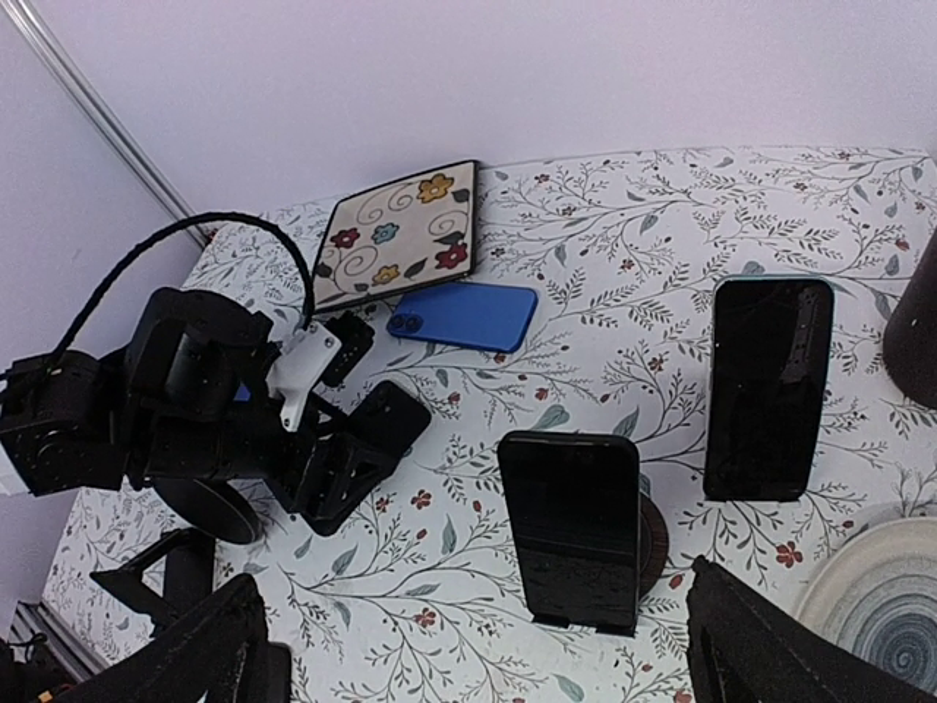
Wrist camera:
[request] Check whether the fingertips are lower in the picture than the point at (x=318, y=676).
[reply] no
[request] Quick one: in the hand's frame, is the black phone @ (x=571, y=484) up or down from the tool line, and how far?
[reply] 0.072 meters down
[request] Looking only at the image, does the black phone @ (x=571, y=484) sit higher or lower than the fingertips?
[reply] higher
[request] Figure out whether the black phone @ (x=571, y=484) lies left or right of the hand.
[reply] right
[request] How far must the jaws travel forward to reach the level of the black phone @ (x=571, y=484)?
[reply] around 0.121 meters
